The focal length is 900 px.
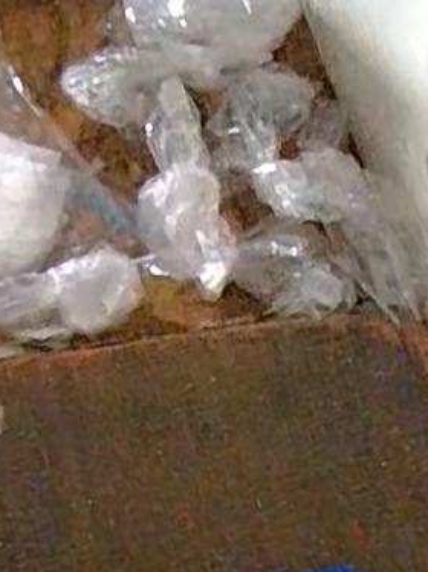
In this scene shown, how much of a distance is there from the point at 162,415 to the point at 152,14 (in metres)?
0.325

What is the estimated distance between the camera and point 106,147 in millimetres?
677

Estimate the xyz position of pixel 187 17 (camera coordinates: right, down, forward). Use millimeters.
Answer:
(-21, -208, 697)

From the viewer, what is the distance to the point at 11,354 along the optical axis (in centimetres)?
59.4

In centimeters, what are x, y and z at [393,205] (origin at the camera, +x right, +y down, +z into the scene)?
(12.1, -5.4, 61.8)

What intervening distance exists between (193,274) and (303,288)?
0.084 metres

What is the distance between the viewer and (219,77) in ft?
2.263

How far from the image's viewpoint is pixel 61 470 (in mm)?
531

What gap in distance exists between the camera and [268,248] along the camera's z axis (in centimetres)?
60.6

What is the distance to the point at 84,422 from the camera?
54.6 cm

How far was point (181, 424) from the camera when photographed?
0.549 m

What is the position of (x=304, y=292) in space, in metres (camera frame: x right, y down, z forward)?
(0.064, 0.005, 0.641)

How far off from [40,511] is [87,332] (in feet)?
0.420

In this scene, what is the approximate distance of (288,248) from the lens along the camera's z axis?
602mm

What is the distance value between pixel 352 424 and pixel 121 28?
1.179 feet

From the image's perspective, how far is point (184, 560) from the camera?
50.8 cm

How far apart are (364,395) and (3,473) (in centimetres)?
22.5
